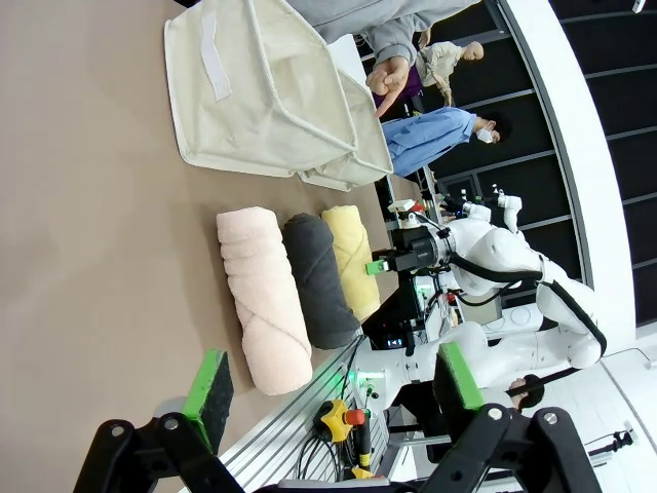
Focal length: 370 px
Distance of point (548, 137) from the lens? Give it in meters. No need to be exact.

approx. 3.54 meters

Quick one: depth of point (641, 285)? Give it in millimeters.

approx. 3245 millimeters

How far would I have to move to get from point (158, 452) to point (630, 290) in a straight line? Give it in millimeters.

approx. 4802 millimeters

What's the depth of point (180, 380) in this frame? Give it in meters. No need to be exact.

approx. 0.33 meters

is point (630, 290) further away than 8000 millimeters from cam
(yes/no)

no

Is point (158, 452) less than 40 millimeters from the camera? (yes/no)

no

